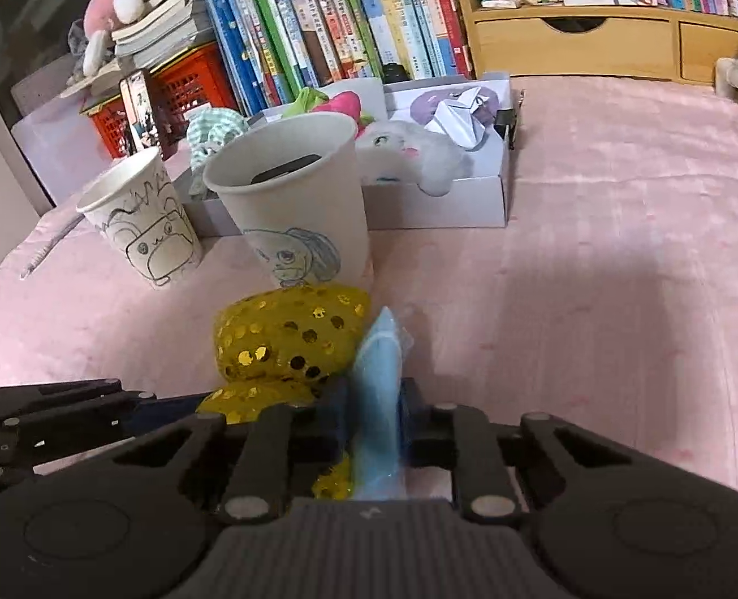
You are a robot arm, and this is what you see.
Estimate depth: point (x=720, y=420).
Approximately 0.115 metres.
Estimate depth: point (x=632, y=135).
Approximately 0.268 metres.
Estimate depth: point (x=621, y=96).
Approximately 0.324 metres.
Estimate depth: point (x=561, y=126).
Approximately 0.306 metres.
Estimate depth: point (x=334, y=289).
Approximately 0.183 metres.
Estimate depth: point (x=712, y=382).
Approximately 0.126 metres.
